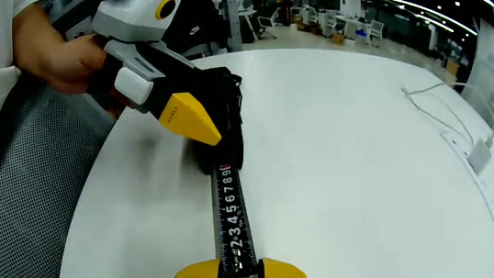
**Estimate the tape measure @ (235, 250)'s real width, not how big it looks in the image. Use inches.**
0.9 inches.

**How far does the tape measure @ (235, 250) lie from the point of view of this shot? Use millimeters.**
116 millimeters.

